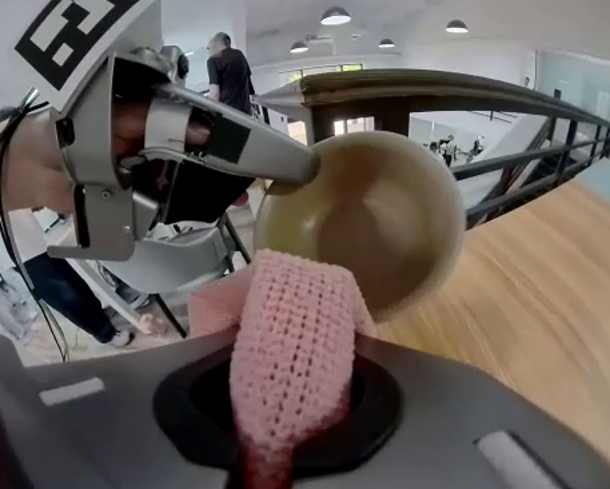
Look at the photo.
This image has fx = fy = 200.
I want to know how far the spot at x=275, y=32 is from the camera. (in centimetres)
359.8 cm

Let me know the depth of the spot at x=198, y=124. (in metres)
0.078 m

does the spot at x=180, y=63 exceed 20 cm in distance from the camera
no

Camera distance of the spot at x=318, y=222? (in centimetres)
15.4 cm

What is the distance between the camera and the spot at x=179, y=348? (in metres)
0.068 m

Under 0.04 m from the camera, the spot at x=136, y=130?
no

